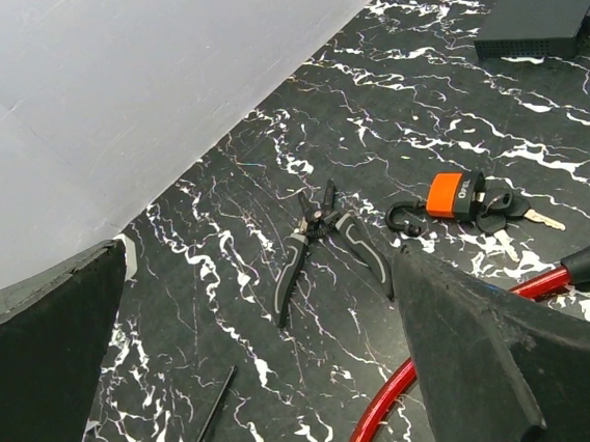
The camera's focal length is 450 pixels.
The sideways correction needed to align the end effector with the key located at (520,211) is 0.221m right.
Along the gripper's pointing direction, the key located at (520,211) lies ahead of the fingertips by 0.152m.
